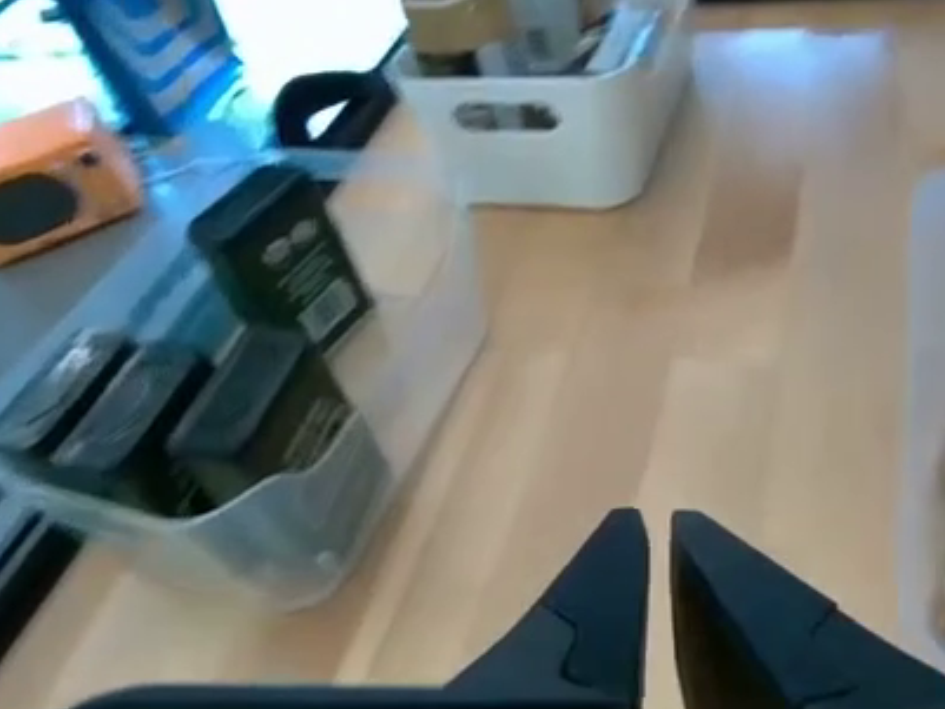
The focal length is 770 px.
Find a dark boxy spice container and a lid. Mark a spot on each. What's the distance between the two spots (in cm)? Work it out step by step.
Dark boxy spice container: pixel (36, 420), depth ≈ 26.6 cm
Lid: pixel (220, 425), depth ≈ 24.9 cm
Offset in the image plane ≈ 7.3 cm
Depth offset = 26.6 − 24.9 = 1.7 cm
Straight-line distance = √(offset in the image plane² + depth offset²) = √(7.3² + 1.7²) = 7.5 cm
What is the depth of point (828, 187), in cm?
40.7
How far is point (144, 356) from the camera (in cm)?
27.8
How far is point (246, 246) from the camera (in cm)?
32.5
